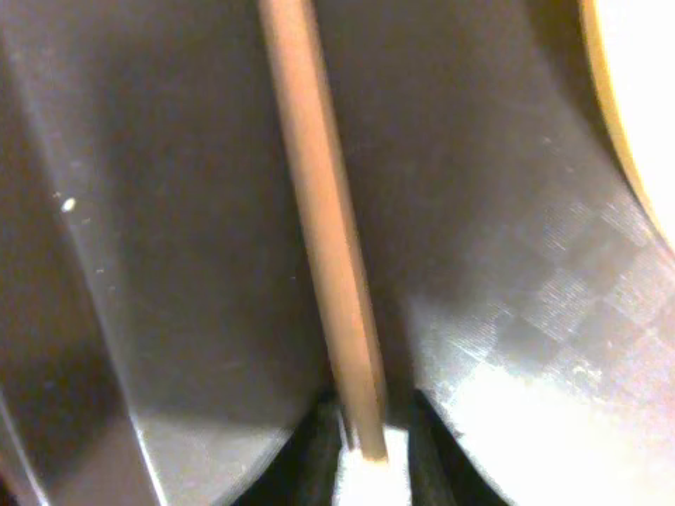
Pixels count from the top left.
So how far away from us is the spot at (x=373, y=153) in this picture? It's 0.083 metres away.
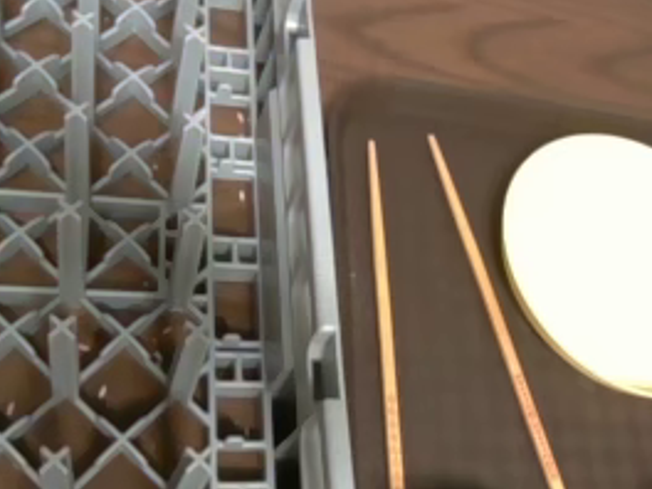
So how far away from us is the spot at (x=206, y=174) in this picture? It's 0.451 metres away.
